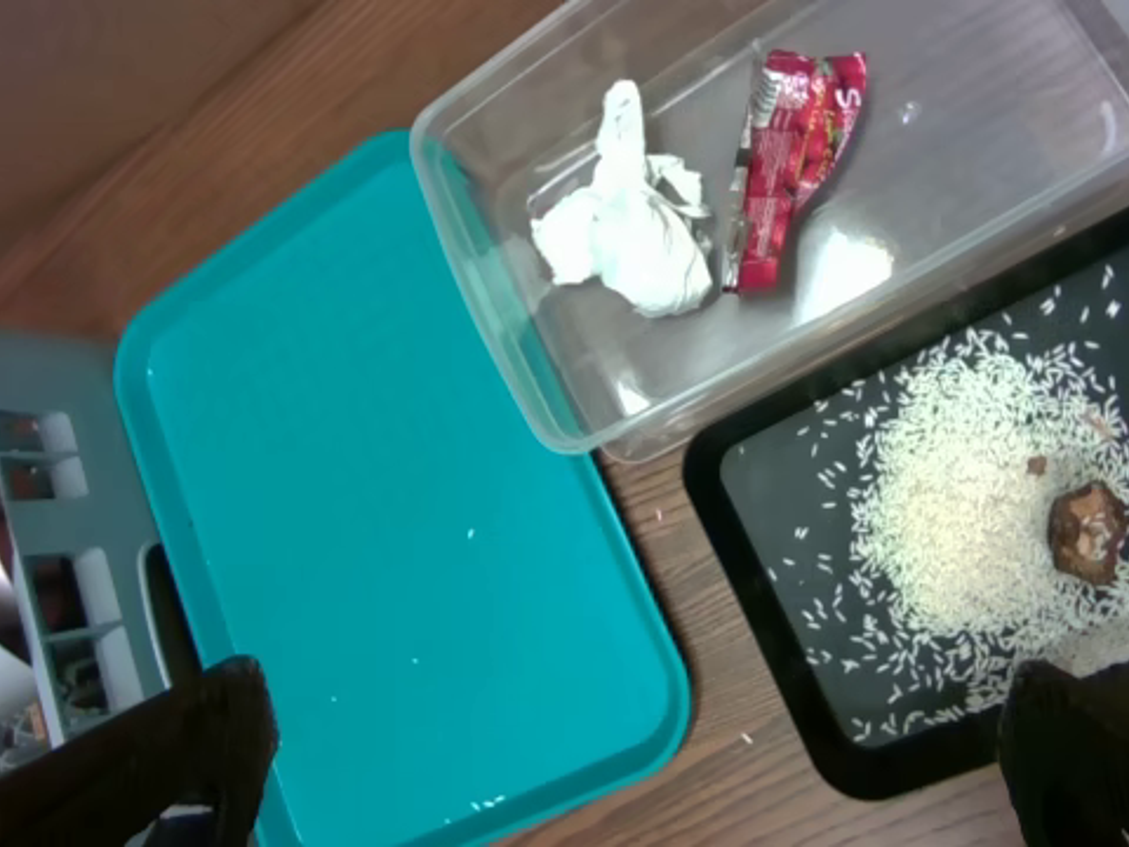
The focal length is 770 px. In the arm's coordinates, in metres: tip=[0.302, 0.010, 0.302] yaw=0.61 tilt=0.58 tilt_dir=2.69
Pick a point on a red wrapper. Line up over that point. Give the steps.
Red wrapper: pixel (810, 90)
Going straight down, the gripper lands at: (819, 529)
Error right in the picture: about -0.001 m
Error up in the picture: about 0.219 m
Picture right, in the arm's axes = (cos(yaw), sin(yaw)) = (cos(0.61), sin(0.61)) = (0.820, 0.573)
Picture up, in the arm's axes = (-sin(yaw), cos(yaw)) = (-0.573, 0.820)
Move = error right * picture right + error up * picture up = -0.001 * (0.820, 0.573) + 0.219 * (-0.573, 0.820) = (-0.126, 0.179) m
Target = tip + move = (0.302, 0.010) + (-0.126, 0.179) = (0.176, 0.189) m
Distance to move = sqrt((-0.126)^2 + 0.179^2) = 0.219 m
Lined up before the move (within 0.02 m)? 0.219 >= 0.02, so no
